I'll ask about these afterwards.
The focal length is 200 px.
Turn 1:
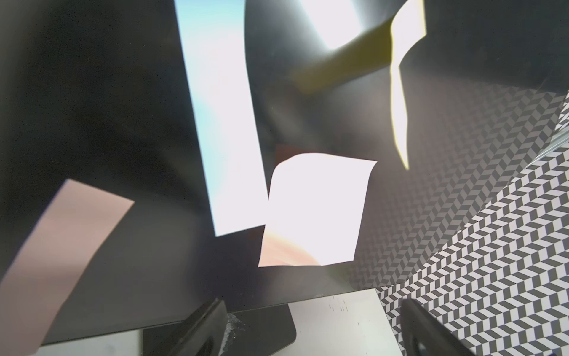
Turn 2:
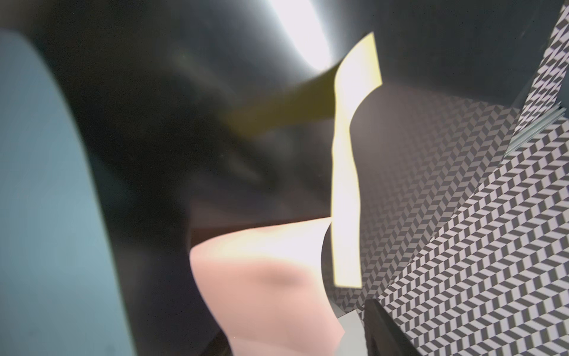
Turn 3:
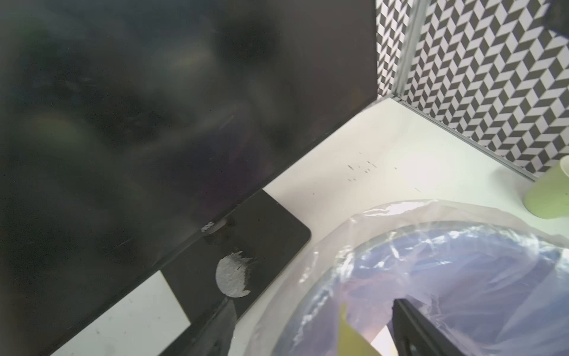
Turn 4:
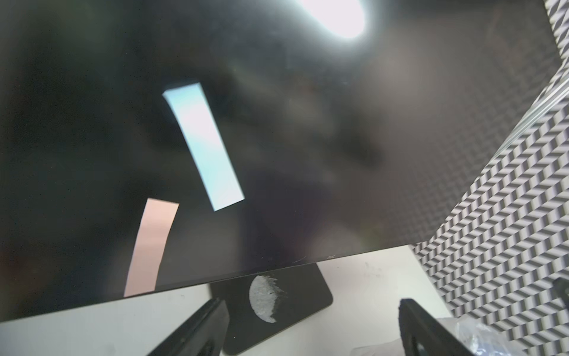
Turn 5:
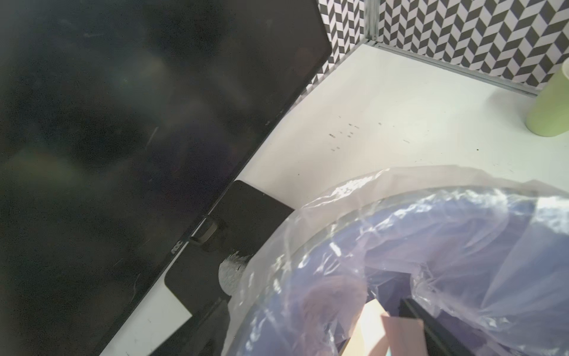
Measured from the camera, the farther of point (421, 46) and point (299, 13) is point (421, 46).
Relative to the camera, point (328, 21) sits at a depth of 0.52 meters.
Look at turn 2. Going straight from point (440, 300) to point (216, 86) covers 0.83 meters.
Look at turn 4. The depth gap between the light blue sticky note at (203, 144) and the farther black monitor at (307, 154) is 0.04 meters.
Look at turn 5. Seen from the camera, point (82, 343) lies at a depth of 0.20 meters.
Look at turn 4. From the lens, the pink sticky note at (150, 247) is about 0.18 meters away.
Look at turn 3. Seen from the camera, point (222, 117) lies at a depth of 0.19 meters.
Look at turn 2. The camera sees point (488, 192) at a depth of 0.63 meters.
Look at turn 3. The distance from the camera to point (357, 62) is 0.25 meters.
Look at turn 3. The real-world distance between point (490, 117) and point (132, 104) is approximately 0.73 meters.
